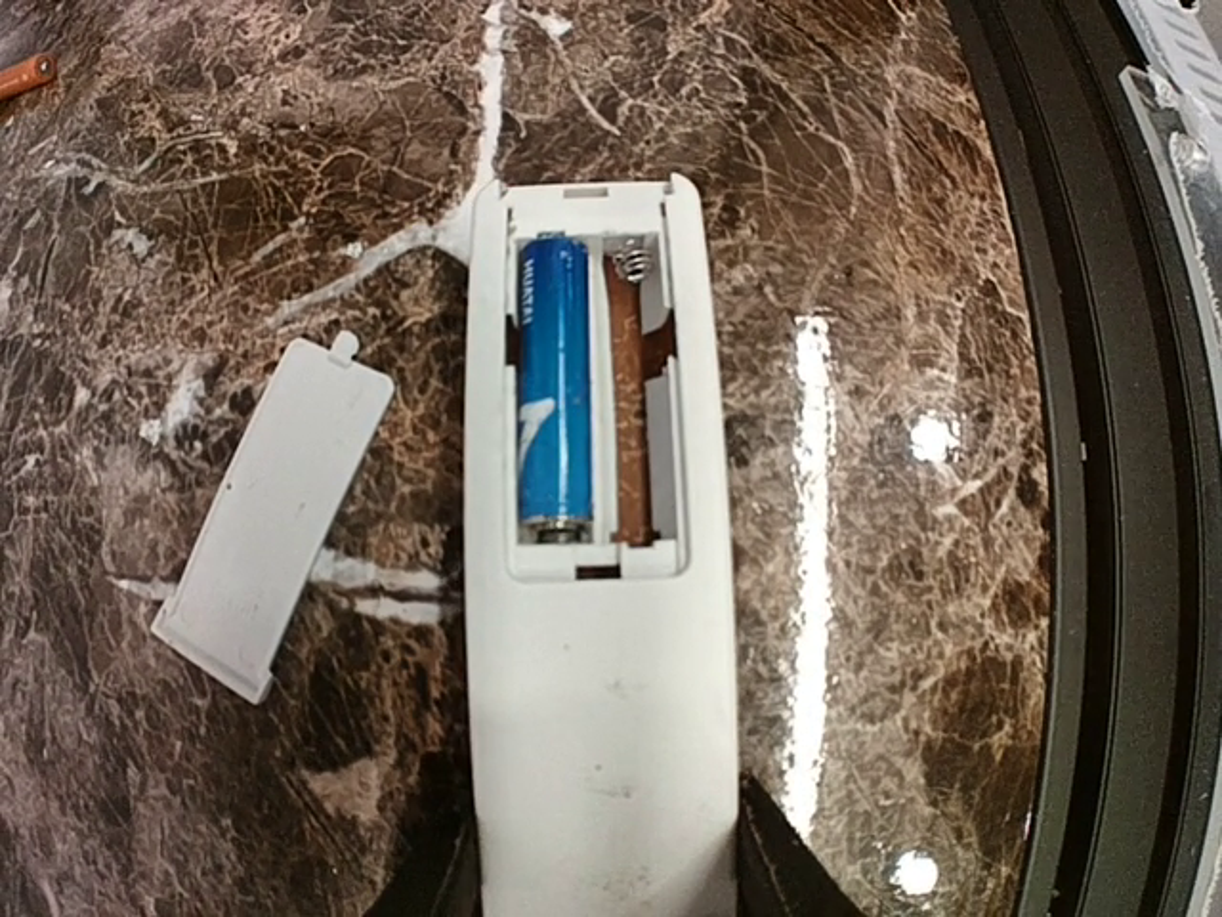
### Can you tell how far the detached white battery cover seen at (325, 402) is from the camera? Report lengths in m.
0.109 m

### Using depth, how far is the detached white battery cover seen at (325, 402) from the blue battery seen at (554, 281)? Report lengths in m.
0.047 m

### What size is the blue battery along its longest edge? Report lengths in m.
0.044 m

